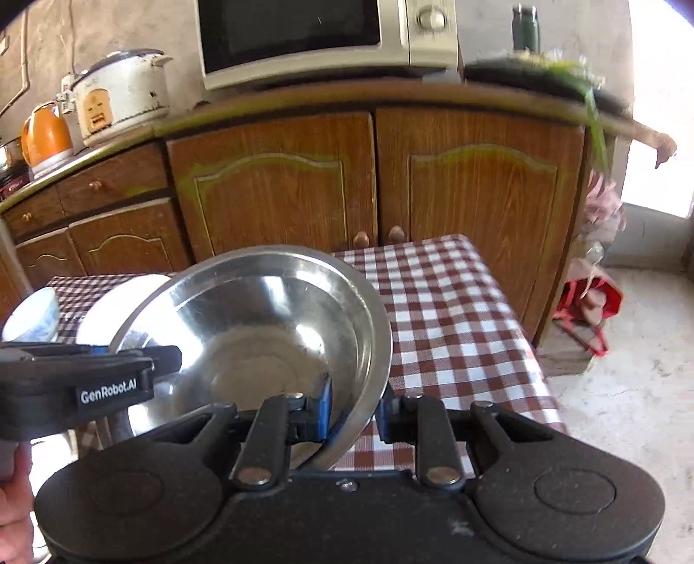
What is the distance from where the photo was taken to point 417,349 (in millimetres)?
321

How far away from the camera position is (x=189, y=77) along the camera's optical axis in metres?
0.756

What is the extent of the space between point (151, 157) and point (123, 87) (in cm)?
28.9

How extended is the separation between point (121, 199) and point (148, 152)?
139 millimetres

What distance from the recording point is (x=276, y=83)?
1.643ft

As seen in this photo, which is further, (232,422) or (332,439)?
(332,439)

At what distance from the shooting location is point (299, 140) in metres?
0.459

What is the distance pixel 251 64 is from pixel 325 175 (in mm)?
260

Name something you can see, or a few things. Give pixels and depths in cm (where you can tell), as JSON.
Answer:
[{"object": "red-and-white checked cloth", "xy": [451, 313], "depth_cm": 35.4}, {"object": "orange kettle", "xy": [45, 134]}]

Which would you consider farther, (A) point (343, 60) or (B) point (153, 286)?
(A) point (343, 60)

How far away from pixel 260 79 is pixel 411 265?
1.428ft

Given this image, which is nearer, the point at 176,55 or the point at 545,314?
the point at 545,314

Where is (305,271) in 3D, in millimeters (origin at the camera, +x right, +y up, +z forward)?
(-24, 18, 179)

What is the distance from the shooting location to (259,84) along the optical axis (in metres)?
0.494

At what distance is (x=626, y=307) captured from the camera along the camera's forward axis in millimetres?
944

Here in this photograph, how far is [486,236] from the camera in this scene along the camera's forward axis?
20.94 inches

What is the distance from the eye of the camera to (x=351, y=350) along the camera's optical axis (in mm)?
153

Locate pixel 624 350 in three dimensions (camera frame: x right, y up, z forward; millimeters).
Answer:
(936, -157, 791)
